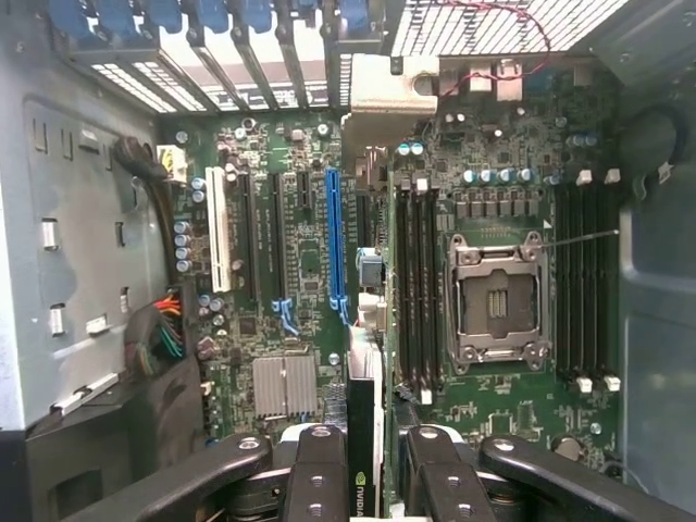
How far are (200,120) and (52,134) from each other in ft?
0.395

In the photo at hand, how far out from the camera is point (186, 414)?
26.2cm

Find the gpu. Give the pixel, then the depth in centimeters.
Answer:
[363,408], 12.3 centimeters

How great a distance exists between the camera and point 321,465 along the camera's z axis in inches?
3.55

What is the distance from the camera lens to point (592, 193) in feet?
0.995

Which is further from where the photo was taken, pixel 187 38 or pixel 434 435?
pixel 187 38

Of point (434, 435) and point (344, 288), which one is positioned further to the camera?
point (344, 288)

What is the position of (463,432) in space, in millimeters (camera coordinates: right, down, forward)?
(88, 125, 320)

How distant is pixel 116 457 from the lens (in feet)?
0.635

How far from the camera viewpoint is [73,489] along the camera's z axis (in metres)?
0.180

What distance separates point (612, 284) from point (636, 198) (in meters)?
0.063

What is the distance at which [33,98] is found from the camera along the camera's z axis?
0.181 m

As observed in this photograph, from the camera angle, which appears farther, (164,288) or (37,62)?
(164,288)

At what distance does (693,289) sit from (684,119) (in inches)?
3.94

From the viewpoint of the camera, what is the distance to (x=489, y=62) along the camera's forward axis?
0.273m

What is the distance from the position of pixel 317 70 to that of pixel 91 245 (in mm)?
150

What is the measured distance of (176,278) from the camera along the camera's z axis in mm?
305

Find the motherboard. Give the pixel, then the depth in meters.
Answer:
[306,272], 0.309 meters

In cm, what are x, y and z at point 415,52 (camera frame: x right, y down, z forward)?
(4.2, -13.0, 25.9)
